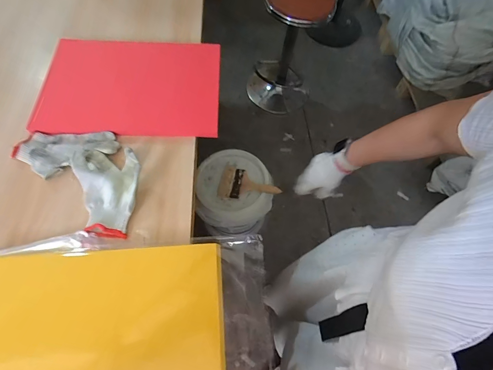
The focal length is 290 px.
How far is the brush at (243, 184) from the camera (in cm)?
93.9
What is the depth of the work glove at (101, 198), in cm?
53.7
